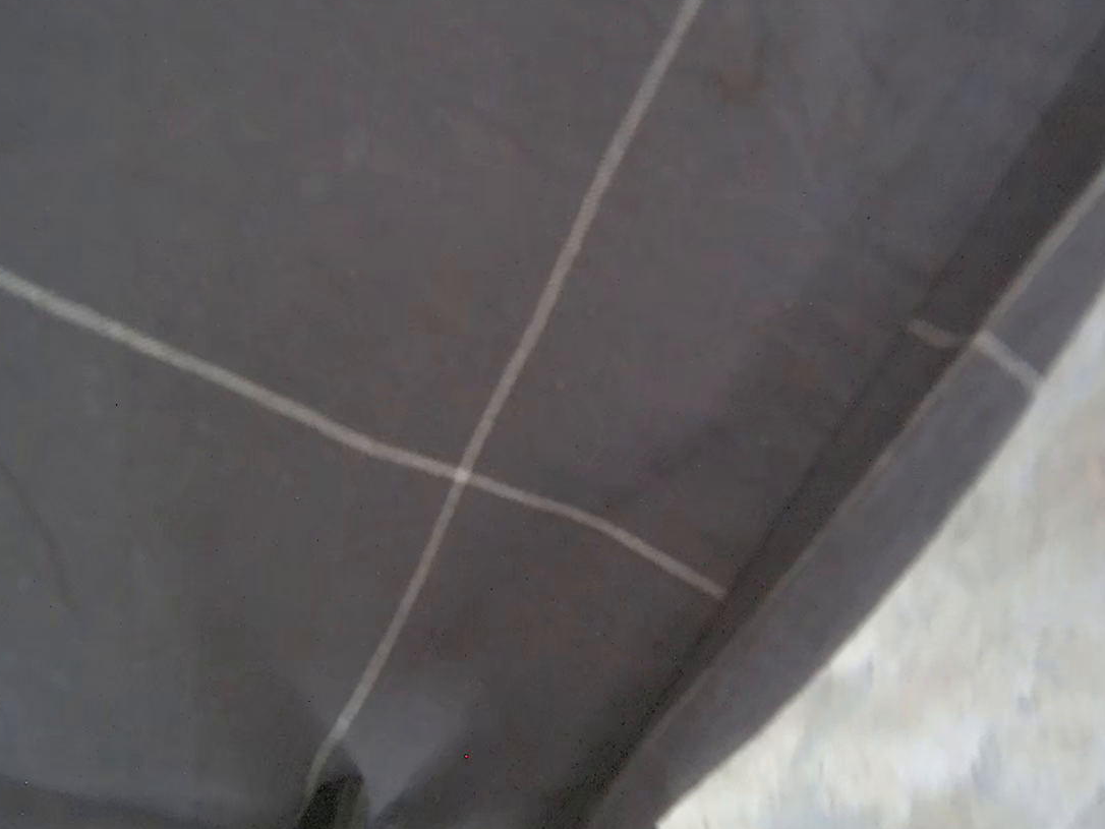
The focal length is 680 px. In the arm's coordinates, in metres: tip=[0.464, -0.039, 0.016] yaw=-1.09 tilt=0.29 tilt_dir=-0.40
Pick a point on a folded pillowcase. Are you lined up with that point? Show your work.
Folded pillowcase: at (268, 258)
Spot straight below the gripper: (490, 789)
Gap right in the image: about -0.024 m
Gap up in the image: about 0.069 m
Image right, in the arm's axes = (cos(yaw), sin(yaw)) = (cos(-1.09), sin(-1.09)) = (0.462, -0.887)
Image up, in the arm's axes = (-sin(yaw), cos(yaw)) = (0.887, 0.462)
Move = gap right * image right + gap up * image up = -0.024 * (0.462, -0.887) + 0.069 * (0.887, 0.462) = (0.050, 0.053) m
New position = tip + move = (0.464, -0.039) + (0.050, 0.053) = (0.514, 0.014) m
Length of the move = sqrt(0.050^2 + 0.053^2) = 0.073 m
Lined up (within 0.02 m)? 0.073 >= 0.02, so no
